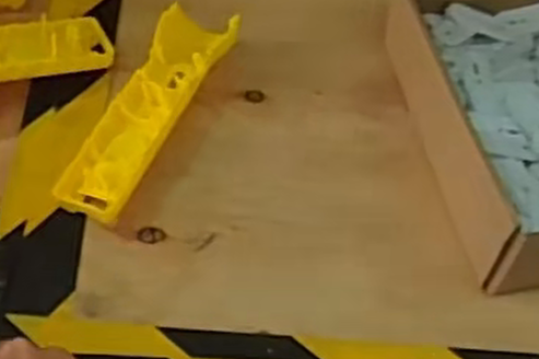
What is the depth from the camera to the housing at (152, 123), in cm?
53.5
